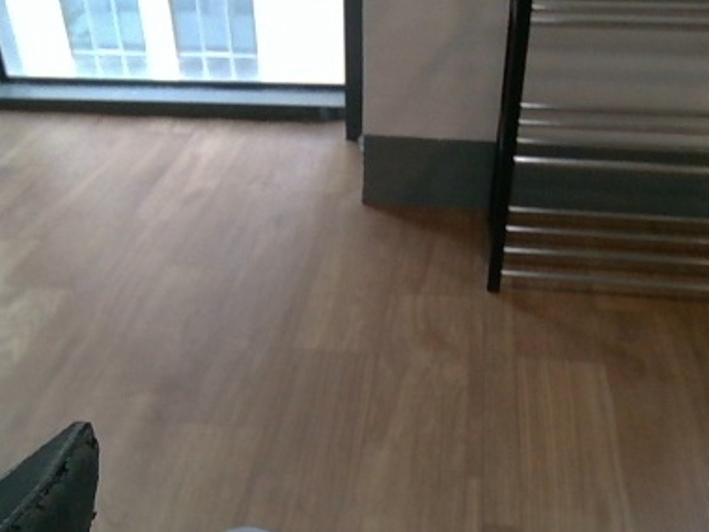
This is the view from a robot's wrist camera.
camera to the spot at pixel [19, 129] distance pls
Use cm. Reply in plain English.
From the viewpoint of this photo, the spot at pixel [19, 129] is 147.7 centimetres away.
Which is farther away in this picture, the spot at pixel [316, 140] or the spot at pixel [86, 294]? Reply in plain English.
As for the spot at pixel [316, 140] and the spot at pixel [86, 294], the farther away is the spot at pixel [316, 140].
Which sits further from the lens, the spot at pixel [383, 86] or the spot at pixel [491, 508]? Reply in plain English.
For the spot at pixel [491, 508] versus the spot at pixel [383, 86], the deeper object is the spot at pixel [383, 86].
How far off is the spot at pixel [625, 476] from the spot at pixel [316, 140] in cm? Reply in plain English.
Measured in 3D, the distance from the spot at pixel [316, 140] to the spot at pixel [625, 476] is 92.4 centimetres.
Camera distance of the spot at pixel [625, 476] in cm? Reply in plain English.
Measured from the camera, the spot at pixel [625, 476] is 74.4 centimetres away.
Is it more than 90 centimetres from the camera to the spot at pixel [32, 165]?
Yes
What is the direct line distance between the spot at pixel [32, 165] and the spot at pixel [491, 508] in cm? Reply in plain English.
The segment joining the spot at pixel [32, 165] and the spot at pixel [491, 508] has a length of 104.4 centimetres.
